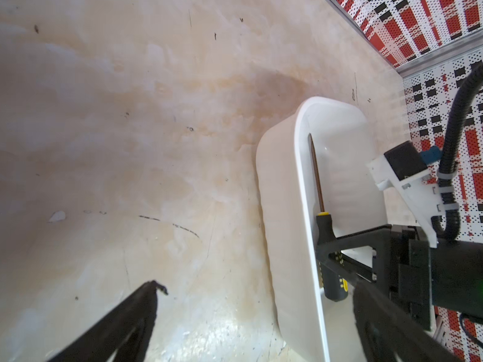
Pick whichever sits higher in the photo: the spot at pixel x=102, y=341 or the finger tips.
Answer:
the finger tips
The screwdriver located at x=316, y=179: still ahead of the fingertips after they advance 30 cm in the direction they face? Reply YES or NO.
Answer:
NO
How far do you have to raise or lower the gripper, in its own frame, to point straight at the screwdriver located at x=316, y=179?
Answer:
down by 4.4 cm
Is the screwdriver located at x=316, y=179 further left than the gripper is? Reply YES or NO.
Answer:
NO
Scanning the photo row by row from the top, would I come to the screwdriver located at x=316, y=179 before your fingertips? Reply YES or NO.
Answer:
YES
